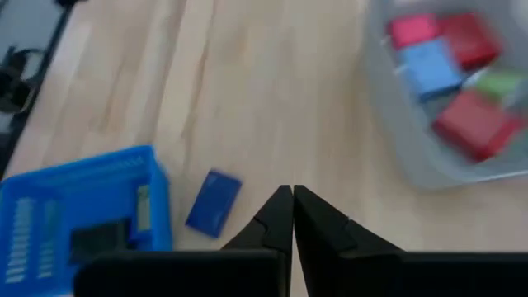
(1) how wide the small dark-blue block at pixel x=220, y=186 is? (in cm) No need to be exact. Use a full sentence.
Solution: To grasp the small dark-blue block at pixel x=220, y=186, the gripper must open about 3 cm.
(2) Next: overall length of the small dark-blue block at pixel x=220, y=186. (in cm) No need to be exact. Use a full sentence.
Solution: The object referred to as the small dark-blue block at pixel x=220, y=186 is roughly 6 cm long.
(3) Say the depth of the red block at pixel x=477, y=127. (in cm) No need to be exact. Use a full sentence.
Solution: The distance from the camera to the red block at pixel x=477, y=127 comes out to 24 cm.
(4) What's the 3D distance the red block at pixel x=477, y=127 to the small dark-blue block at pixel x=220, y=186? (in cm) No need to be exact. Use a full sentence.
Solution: The distance from the red block at pixel x=477, y=127 to the small dark-blue block at pixel x=220, y=186 is 24 cm.
